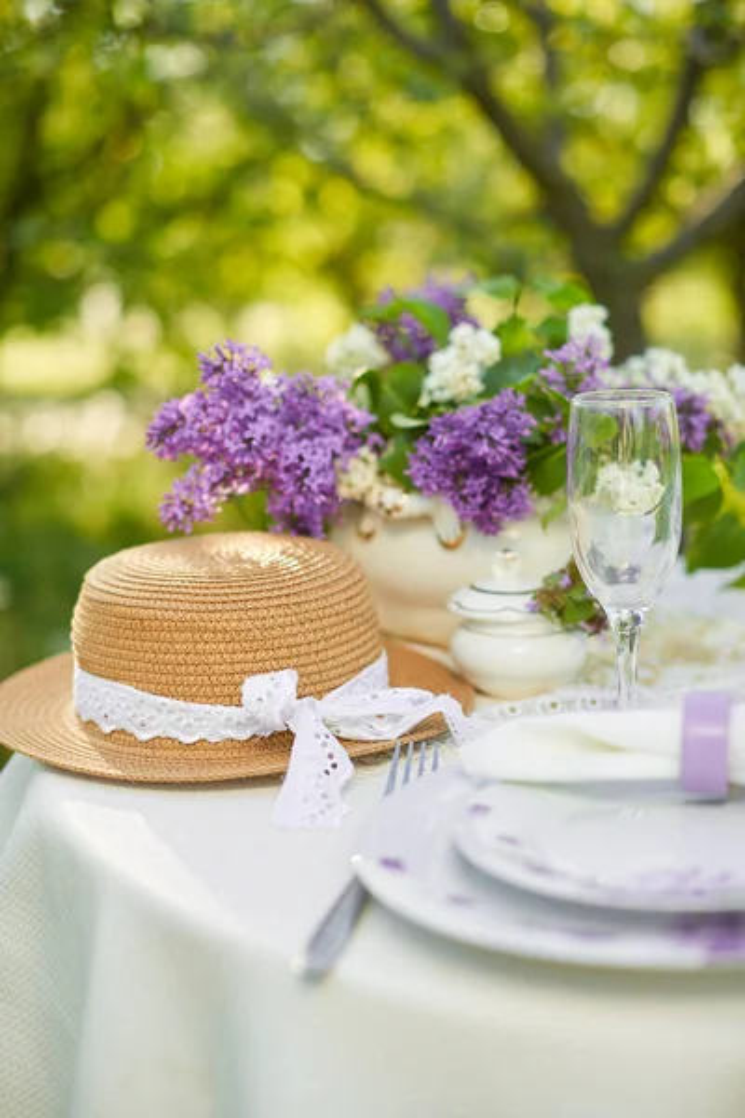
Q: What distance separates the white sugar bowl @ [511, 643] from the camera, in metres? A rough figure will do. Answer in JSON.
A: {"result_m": 1.41}
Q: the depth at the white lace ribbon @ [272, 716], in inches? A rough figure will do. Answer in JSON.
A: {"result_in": 50}
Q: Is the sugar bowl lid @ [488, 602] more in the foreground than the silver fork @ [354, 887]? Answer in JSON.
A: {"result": false}
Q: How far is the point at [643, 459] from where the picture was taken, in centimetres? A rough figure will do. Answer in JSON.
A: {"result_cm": 119}
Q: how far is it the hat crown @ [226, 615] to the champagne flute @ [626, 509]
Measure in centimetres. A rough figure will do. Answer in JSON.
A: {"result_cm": 26}
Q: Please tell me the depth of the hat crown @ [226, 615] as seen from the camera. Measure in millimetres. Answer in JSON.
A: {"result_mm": 1300}
